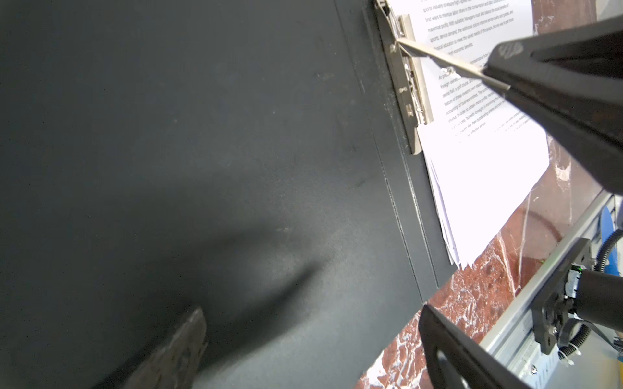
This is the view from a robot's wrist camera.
Q1. How far away does pixel (165,308) sit from the point where this was shot? Roughly is fine. Spell it out.
A1. Nine centimetres

Q2. Between pixel (62,42) and pixel (569,250), what's closest to the camera?
A2. Pixel (62,42)

Q3. Depth ordering question: pixel (489,366) in front of pixel (553,271) relative to the camera? True or false?
A3. True

